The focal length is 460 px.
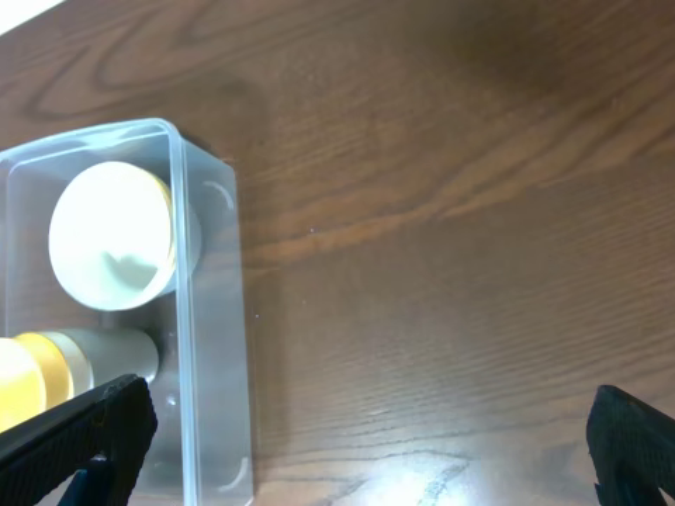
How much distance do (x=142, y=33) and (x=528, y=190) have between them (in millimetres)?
394

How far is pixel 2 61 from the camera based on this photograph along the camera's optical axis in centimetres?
51.7

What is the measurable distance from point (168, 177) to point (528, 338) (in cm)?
31.0

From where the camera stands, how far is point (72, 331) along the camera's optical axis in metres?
0.344

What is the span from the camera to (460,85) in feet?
1.151

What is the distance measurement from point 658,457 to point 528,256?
0.276 meters

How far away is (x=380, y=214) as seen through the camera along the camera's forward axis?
0.366m

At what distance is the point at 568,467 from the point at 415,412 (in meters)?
0.112

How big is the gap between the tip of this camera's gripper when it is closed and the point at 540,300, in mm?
267

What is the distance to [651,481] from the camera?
71mm

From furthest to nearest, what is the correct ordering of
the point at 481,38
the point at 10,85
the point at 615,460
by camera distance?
the point at 10,85 → the point at 481,38 → the point at 615,460

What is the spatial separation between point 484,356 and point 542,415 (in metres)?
0.056

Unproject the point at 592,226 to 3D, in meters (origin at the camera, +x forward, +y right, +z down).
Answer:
(0.313, 0.182, -0.019)

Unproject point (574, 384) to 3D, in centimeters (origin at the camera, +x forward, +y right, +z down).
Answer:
(31.1, 16.7, 9.3)

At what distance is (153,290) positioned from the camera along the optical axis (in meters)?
0.355

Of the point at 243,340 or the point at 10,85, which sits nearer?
the point at 243,340

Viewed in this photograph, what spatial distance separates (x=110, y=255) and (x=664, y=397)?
16.93 inches

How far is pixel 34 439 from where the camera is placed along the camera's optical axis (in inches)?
2.86

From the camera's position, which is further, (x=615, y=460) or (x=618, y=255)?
(x=618, y=255)

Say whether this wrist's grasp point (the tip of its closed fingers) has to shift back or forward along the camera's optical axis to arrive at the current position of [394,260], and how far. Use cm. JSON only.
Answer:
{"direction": "forward", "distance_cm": 26.5}

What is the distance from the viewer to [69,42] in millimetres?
487

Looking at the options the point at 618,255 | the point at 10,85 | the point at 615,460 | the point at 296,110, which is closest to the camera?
the point at 615,460

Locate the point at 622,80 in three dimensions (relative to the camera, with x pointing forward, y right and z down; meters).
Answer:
(0.313, 0.204, -0.124)

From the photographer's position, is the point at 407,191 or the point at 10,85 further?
the point at 10,85

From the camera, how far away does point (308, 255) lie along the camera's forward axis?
38.4 cm

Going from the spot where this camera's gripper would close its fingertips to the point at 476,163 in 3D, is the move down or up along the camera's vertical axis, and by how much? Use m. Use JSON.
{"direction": "up", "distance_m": 0.103}

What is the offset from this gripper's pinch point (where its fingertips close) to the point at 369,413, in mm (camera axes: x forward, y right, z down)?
(264, 20, 92)
